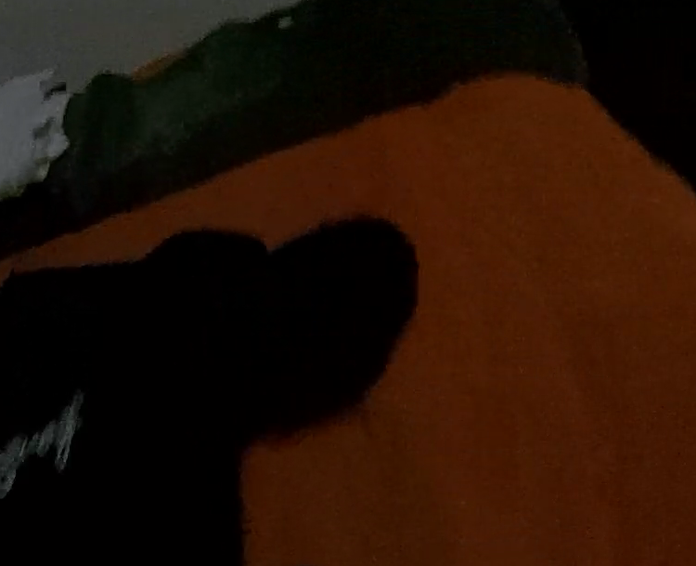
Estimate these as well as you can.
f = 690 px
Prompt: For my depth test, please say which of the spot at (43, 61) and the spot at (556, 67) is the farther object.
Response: The spot at (43, 61).

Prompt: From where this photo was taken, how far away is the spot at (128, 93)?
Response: 74.7 centimetres.

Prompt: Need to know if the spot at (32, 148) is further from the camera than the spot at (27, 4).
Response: Nope.

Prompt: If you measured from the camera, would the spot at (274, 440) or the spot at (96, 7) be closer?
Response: The spot at (274, 440).

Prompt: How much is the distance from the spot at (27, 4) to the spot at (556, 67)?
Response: 83.0 centimetres.

